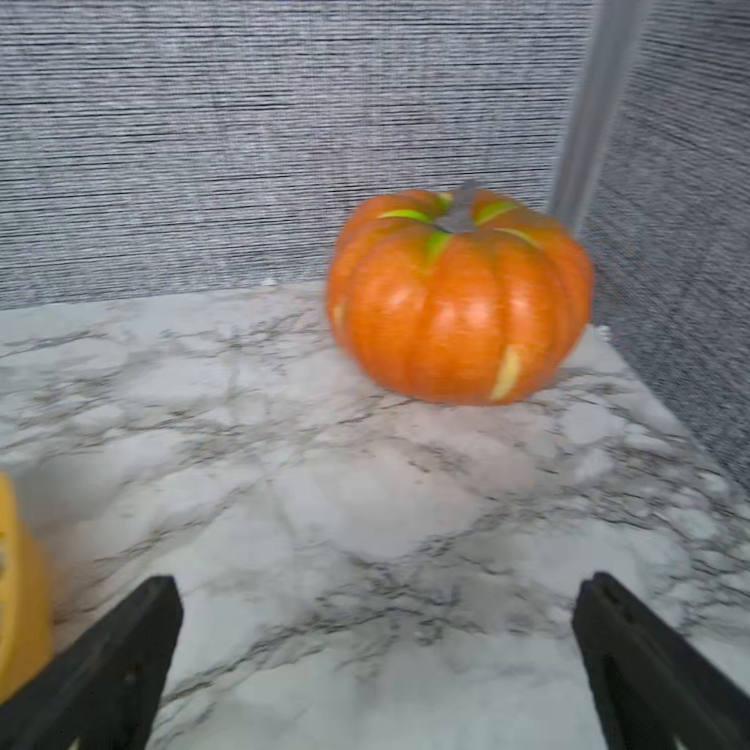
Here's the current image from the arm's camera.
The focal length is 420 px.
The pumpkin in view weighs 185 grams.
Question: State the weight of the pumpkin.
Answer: The pumpkin weighs 185 grams.

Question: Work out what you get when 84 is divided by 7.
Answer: 84 divided by 7 is 12.

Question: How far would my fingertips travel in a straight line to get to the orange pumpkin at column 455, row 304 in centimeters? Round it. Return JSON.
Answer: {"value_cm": 22}

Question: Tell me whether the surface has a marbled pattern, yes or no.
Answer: Yes, it does.

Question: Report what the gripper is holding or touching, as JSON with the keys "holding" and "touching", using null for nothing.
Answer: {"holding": null, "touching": null}

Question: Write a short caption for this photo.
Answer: Pumpkin on a marbled surface

